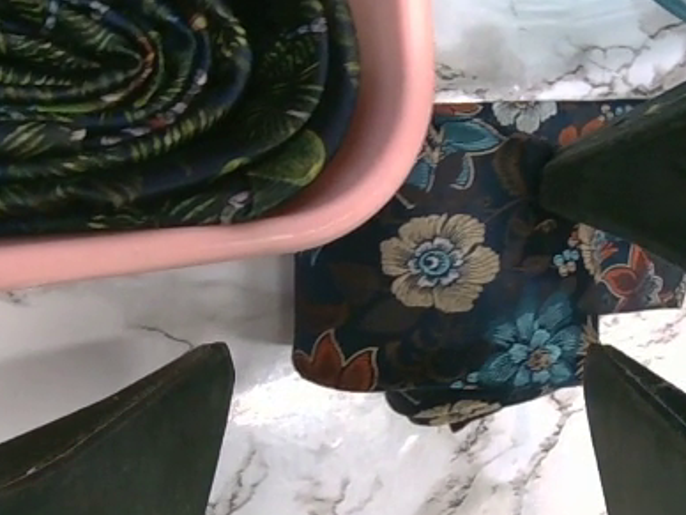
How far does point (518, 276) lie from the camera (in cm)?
16.6

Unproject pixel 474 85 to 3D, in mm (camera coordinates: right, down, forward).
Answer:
(42, -54, 218)

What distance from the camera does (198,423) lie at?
0.443 feet

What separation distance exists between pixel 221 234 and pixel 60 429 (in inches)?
1.40

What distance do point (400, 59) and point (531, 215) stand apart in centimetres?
6.8

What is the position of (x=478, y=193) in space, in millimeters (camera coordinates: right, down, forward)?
(33, -15, 164)

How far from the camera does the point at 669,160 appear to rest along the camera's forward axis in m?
0.140

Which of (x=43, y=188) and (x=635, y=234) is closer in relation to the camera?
(x=43, y=188)

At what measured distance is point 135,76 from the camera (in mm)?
126

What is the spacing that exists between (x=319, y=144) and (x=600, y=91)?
0.162m

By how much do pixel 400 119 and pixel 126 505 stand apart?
73 millimetres

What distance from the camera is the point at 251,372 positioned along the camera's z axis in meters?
0.197

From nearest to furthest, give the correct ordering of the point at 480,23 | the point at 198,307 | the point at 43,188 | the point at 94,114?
the point at 43,188 → the point at 94,114 → the point at 198,307 → the point at 480,23

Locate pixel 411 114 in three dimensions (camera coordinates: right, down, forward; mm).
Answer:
(11, -24, 115)

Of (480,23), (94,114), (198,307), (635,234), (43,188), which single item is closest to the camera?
(43,188)

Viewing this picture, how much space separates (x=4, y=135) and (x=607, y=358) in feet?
0.357

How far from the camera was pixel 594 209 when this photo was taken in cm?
15.9

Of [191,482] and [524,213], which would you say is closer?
[191,482]

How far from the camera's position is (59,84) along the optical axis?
12.3 centimetres

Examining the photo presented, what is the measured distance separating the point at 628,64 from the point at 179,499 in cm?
21.0

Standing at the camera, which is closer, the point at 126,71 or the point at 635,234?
the point at 126,71

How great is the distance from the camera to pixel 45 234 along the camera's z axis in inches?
4.02

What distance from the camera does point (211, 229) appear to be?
0.105 metres
